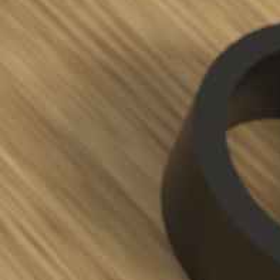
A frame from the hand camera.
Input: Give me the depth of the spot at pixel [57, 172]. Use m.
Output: 0.315 metres
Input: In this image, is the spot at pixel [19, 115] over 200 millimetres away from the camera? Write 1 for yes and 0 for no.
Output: 1
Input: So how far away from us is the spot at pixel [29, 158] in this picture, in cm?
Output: 31.6 centimetres
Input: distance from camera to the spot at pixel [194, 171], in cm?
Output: 27.7 centimetres
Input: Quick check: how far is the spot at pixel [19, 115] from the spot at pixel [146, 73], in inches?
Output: 2.1 inches
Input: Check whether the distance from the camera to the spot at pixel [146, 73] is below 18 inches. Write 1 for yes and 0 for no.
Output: 1
